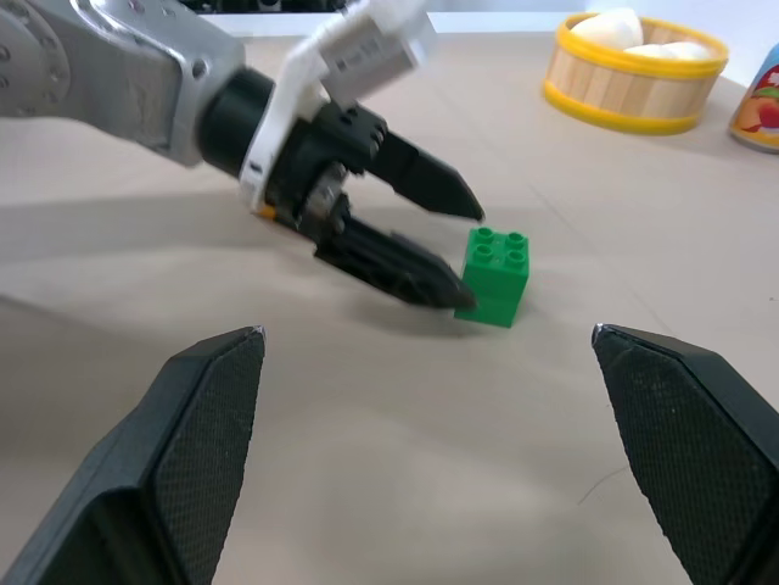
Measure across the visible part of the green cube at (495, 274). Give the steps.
True size ~ 4.7 cm
Endpoints: (487, 323), (503, 235)
Size in pixels = sqrt((503 - 487)**2 + (323 - 235)**2) = 89 px
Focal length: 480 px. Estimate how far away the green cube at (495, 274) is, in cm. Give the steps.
Depth = focal length * true size / size in pixels = 480 * 4.7 / 89 = 25.3 cm
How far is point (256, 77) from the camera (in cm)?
22.0
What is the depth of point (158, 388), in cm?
7.0
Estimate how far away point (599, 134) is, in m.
0.481
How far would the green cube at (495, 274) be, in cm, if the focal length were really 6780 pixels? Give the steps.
Depth = focal length * true size / size in pixels = 6780 * 4.7 / 89 = 358.0 cm
